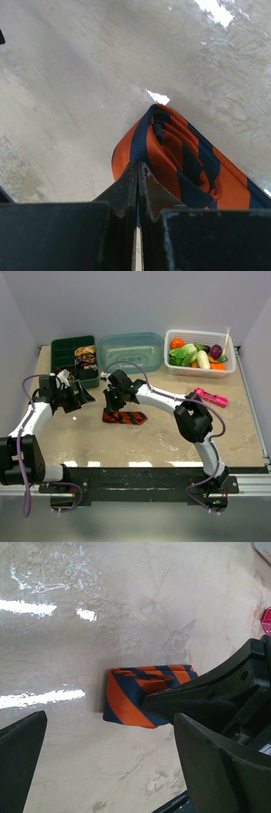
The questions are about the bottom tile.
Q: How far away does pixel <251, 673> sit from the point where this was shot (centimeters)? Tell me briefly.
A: Around 15.7 centimetres.
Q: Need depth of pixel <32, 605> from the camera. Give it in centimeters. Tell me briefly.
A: Roughly 19.6 centimetres.
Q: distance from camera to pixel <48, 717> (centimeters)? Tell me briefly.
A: Maybe 22.7 centimetres.
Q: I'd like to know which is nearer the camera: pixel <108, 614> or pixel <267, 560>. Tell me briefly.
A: Going with pixel <108, 614>.
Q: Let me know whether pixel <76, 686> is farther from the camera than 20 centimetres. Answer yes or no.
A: yes
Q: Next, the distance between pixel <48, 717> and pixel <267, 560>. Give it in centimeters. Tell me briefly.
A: Just about 55.4 centimetres.
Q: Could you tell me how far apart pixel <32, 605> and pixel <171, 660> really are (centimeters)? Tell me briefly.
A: Around 21.5 centimetres, point to point.
